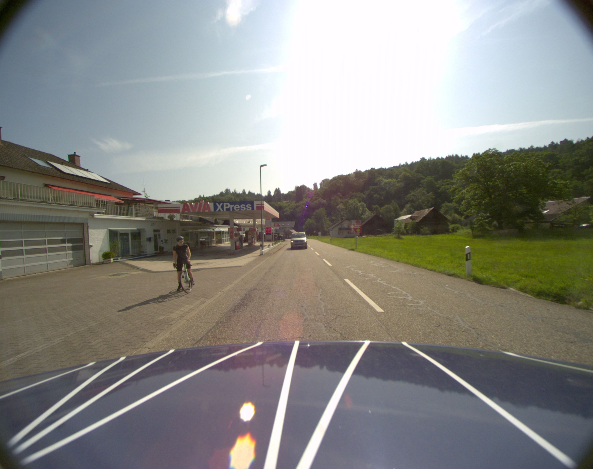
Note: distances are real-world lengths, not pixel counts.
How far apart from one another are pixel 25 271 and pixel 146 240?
351 inches

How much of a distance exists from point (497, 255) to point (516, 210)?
116ft

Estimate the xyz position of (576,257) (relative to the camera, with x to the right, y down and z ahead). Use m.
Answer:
(16.10, 1.18, 12.03)

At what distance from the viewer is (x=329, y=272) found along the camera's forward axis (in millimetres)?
8582

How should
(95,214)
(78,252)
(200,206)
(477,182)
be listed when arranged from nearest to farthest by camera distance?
(78,252), (95,214), (200,206), (477,182)

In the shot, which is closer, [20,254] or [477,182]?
[20,254]

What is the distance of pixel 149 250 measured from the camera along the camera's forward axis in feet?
68.5

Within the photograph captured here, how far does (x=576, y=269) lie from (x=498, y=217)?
140ft

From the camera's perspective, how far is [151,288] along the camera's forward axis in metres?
8.21

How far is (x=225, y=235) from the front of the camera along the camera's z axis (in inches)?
1540

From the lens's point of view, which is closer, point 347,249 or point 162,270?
point 162,270

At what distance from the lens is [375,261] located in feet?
39.0

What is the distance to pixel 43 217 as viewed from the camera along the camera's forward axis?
12.3 m

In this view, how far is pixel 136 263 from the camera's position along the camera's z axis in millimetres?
16118

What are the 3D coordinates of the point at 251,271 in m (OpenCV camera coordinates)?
(-2.31, 1.69, 10.34)

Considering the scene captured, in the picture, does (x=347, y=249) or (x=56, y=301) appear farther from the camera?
(x=347, y=249)

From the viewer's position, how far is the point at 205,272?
11001 millimetres

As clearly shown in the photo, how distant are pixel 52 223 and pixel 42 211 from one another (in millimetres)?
851

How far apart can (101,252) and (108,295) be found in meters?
11.8

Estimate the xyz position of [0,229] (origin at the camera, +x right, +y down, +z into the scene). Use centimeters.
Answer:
(-1532, -37, 1074)

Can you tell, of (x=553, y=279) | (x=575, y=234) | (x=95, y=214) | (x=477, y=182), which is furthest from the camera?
(x=477, y=182)

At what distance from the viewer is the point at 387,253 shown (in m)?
17.5

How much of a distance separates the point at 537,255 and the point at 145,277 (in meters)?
23.6
